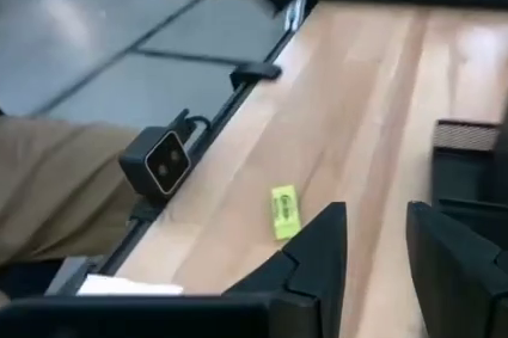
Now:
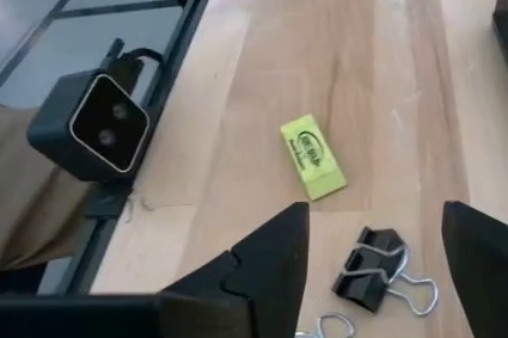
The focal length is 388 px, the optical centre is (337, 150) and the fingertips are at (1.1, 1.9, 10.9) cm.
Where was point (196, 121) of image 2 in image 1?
[219, 170]
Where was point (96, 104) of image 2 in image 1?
[163, 148]
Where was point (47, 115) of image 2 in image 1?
[134, 148]
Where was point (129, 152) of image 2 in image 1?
[172, 181]
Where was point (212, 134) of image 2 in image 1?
[227, 181]
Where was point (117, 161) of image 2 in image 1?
[164, 186]
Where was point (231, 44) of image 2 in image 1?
[258, 124]
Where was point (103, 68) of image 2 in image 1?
[172, 126]
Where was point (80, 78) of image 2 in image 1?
[158, 130]
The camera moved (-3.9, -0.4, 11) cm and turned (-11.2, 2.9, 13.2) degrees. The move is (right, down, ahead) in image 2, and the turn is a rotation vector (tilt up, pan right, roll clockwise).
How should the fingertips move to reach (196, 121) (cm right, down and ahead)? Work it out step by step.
In image 1: (219, 170)
Lens distortion: small
Corrected for the turn = (219, 170) rotated by (11.2, -2.9, -13.2) degrees = (196, 124)
Disparity in y = 124 - 121 = 3 px, too small to triangulate
Estimated depth ≈ 24.2 cm
Right of the camera = (x - centre x) · depth / focal length = (196 - 337) · 24.2 / 388 = -8.8 cm
Down from the camera = (y - centre y) · depth / focal length = (121 - 150) · 24.2 / 388 = -1.8 cm
From the fingertips = (right, down, depth) - fingertips = (-8.8, -1.8, 24.2) - (1.1, 1.9, 10.9) = (-9.9, -3.7, 13.3) cm
Would closing now pinch that exact spot? no
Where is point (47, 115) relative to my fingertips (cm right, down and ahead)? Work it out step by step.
In image 1: (134, 148)
Lens distortion: small
Corrected for the turn = (134, 148) rotated by (11.2, -2.9, -13.2) degrees = (103, 122)
Disparity in x = 103 - 47 = 56 px
Pixels from centre = 103 - 337 = -234 px
Depth = (focal length · move right - pixels from centre · move ahead) / disparity = (388 · (-3.9) - (-234) · 11) / 56 = (-1513.2 - (-2574)) / 56 = 1060.8 / 56 = 18.9 cm
Right of the camera ≈ -14.3 cm
Down from the camera ≈ -1.7 cm
From the fingertips = (right, down, depth) - fingertips = (-14.3, -1.7, 18.9) - (1.1, 1.9, 10.9) = (-15.4, -3.6, 8.0) cm
Would closing now pinch that exact spot? no
